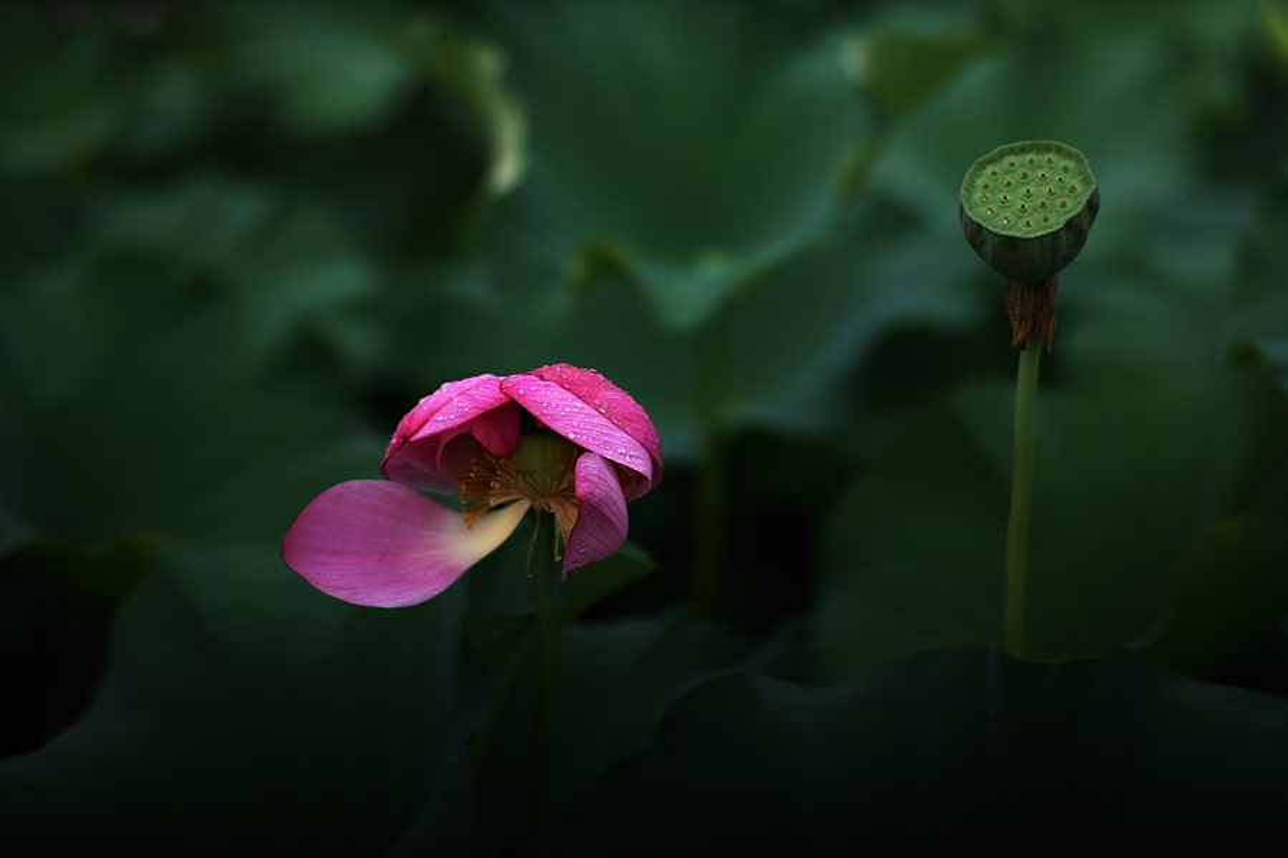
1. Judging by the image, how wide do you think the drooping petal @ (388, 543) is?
~2.6 inches
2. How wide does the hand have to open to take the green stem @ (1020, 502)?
~0.4 inches
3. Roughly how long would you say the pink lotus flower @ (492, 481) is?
~7.8 inches
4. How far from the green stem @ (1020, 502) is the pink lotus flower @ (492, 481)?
~11.3 inches
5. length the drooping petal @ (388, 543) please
~4.7 inches
